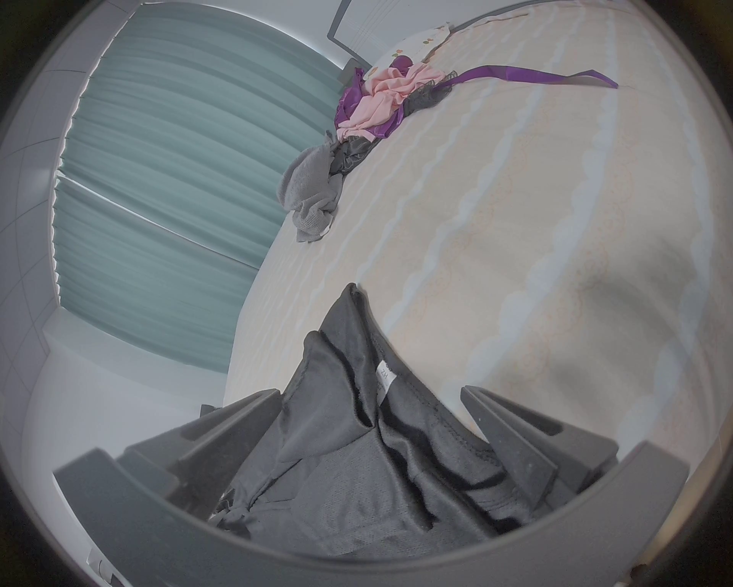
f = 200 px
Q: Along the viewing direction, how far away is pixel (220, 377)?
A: 2032 millimetres
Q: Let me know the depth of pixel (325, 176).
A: 396 millimetres
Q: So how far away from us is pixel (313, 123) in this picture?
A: 1122 millimetres
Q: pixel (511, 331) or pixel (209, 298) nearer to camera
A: pixel (511, 331)
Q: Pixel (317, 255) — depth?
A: 352 millimetres
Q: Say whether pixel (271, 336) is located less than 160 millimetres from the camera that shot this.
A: nope
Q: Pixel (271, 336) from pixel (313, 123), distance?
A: 1508 millimetres
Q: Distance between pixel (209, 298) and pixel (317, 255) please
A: 1832 millimetres
